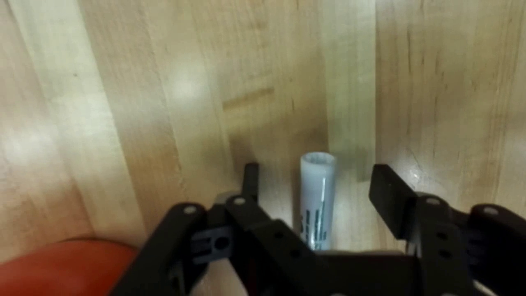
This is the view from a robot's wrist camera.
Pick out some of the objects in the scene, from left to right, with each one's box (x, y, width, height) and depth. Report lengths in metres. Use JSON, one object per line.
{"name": "red plastic object", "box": [0, 240, 136, 56], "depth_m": 0.133}
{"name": "white marker", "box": [300, 152, 37, 98], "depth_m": 0.149}

